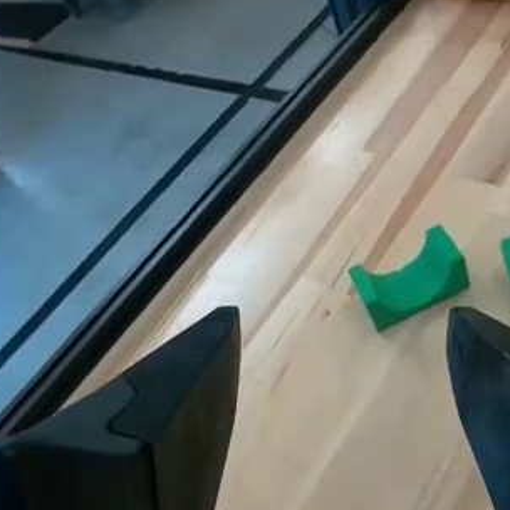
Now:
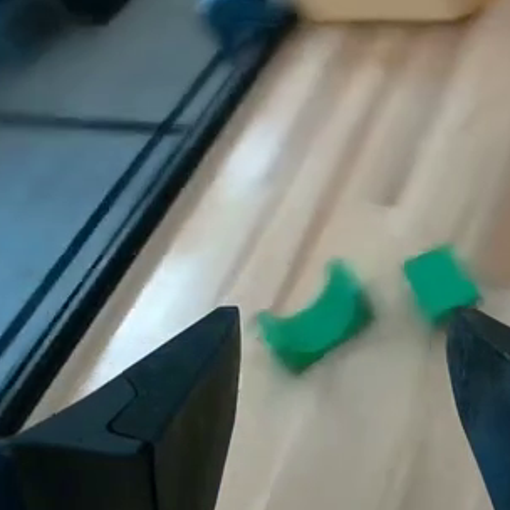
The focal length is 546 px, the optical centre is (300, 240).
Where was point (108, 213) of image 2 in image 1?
[189, 166]
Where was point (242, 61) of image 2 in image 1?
[352, 28]
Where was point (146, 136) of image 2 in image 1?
[233, 96]
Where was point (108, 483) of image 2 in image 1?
on the gripper
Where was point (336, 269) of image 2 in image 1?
[434, 236]
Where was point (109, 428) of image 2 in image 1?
on the gripper
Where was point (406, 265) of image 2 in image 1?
[503, 243]
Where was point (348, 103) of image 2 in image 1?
[460, 77]
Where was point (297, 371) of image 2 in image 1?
[381, 329]
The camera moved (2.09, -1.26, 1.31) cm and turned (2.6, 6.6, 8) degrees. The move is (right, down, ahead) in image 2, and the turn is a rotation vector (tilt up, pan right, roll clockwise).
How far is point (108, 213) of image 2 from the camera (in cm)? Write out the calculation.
Same point in image 1: (189, 166)
Lens distortion: small
With the camera's turn undone = (189, 166) rotated by (-2.6, -6.6, -8) degrees = (115, 210)
Shift in x = 115 - 108 = 7 px, too small to triangulate
Estimated depth ≈ 195.0 cm
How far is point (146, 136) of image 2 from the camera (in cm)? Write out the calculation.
Same point in image 1: (233, 96)
Lens distortion: small
With the camera's turn undone = (233, 96) rotated by (-2.6, -6.6, -8) degrees = (151, 134)
Shift in x = 151 - 146 = 5 px, too small to triangulate
Estimated depth ≈ 217.7 cm
